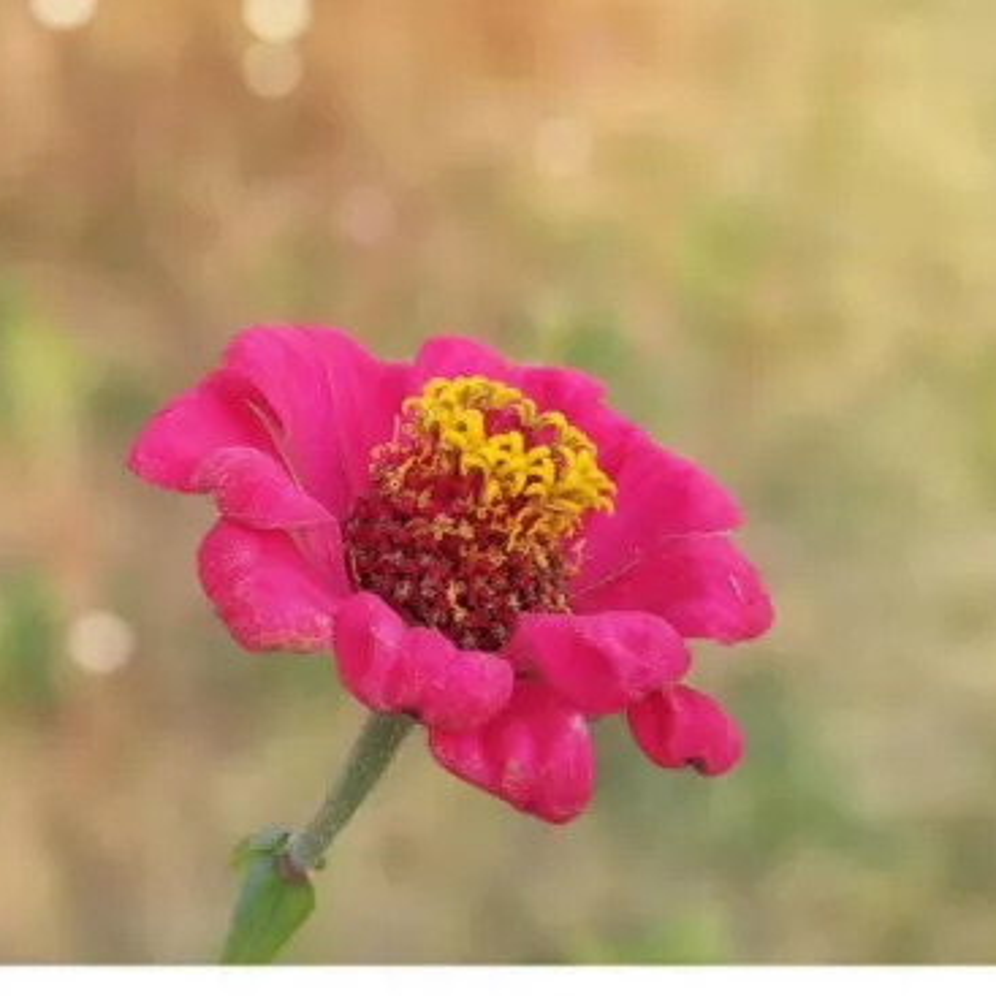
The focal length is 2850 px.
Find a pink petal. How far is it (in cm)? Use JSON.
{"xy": [685, 587], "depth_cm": 23.3}
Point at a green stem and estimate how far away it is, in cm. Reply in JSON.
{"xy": [348, 791], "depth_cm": 22.1}
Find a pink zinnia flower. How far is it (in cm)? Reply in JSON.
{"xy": [462, 549], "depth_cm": 23.3}
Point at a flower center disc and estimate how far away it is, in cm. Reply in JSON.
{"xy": [473, 511], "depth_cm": 23.3}
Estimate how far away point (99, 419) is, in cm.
33.6
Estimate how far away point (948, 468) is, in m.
0.34
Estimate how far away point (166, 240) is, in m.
0.34
